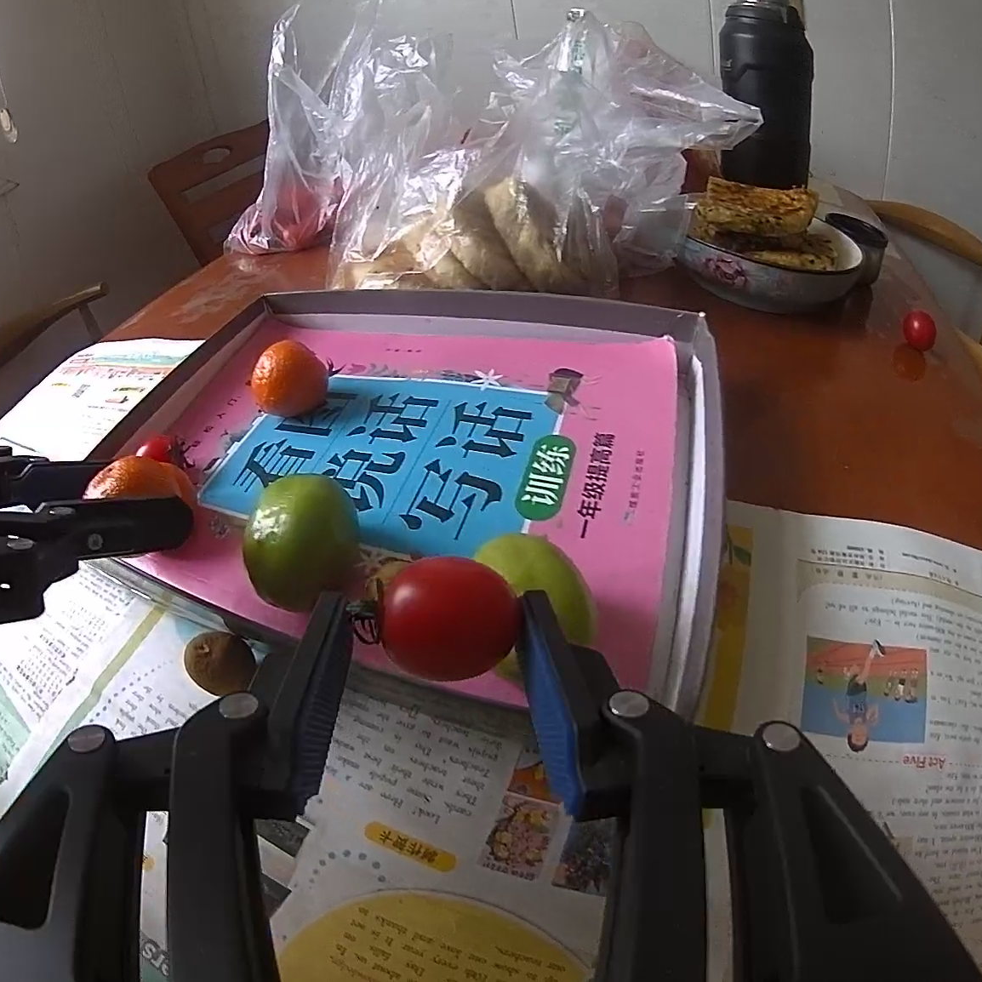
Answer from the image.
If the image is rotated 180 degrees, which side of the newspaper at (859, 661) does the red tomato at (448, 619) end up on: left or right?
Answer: right
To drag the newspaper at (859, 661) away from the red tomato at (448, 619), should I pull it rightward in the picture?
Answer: yes
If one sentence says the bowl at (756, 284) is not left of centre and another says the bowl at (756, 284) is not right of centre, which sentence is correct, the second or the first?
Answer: the first
